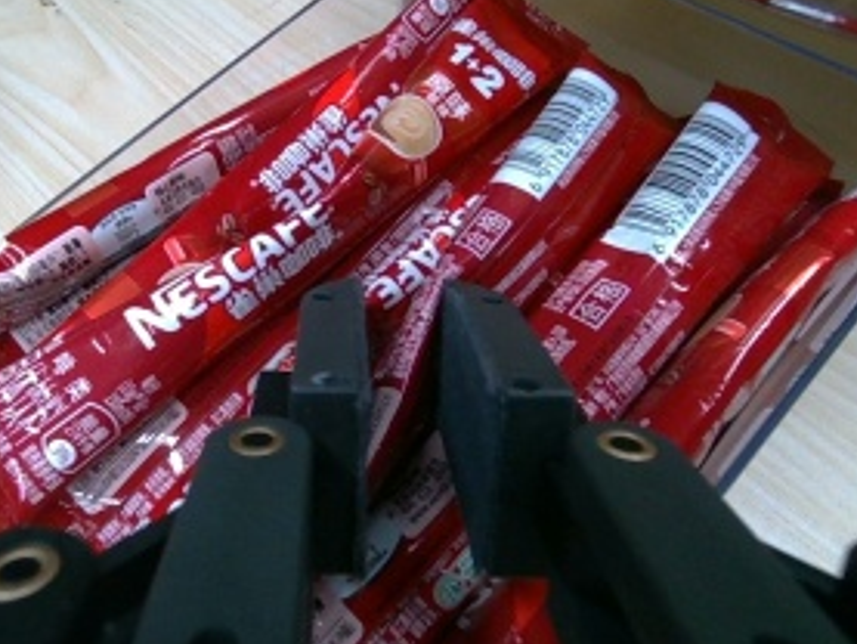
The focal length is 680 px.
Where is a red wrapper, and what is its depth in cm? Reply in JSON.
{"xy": [737, 174], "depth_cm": 11.6}
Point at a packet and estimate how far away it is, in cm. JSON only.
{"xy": [66, 246], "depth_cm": 12.6}
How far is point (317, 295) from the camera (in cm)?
11.1
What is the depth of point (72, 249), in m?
0.13
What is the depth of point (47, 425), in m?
0.11
